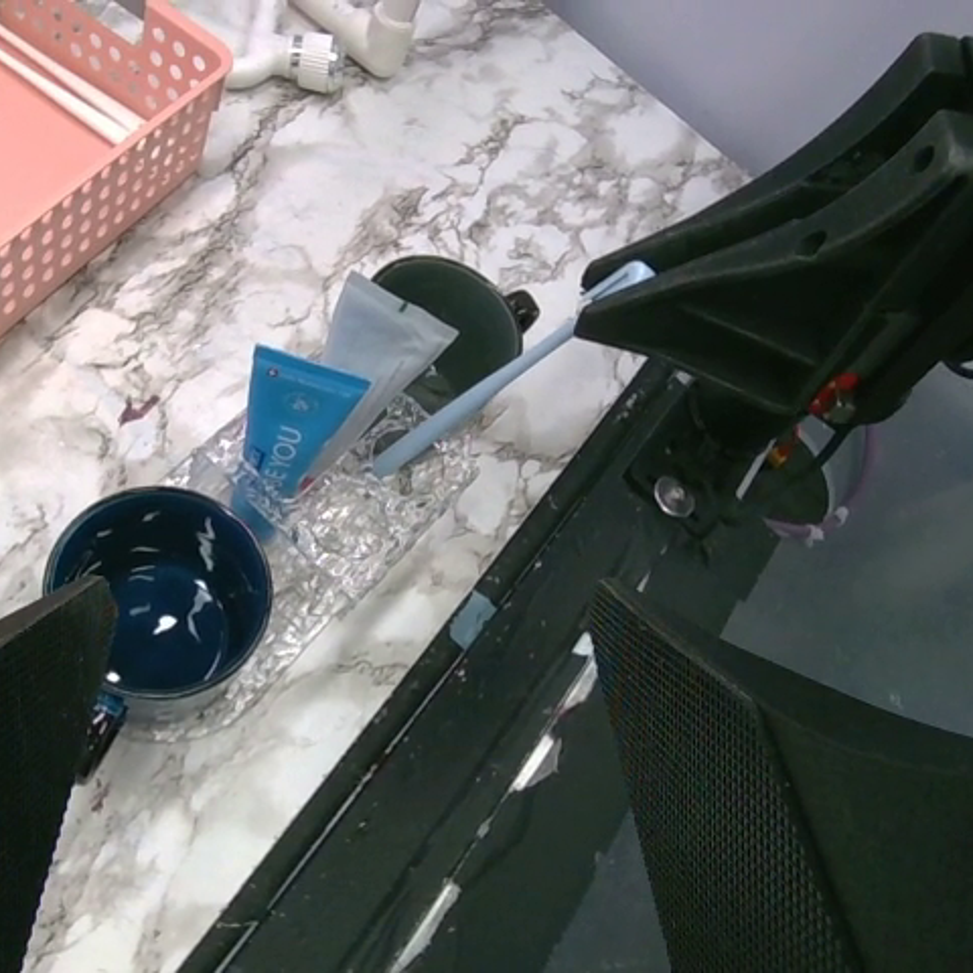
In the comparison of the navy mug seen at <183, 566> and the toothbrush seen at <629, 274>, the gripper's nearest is the toothbrush.
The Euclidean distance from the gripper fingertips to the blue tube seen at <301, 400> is 18 centimeters.
